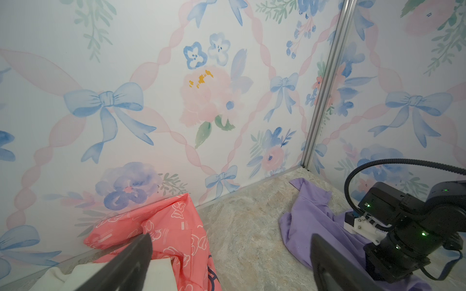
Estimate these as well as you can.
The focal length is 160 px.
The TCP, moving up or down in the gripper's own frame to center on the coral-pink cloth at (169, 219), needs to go 23 cm down.
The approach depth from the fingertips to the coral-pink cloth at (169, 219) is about 22 cm.
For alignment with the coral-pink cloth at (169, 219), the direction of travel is left.
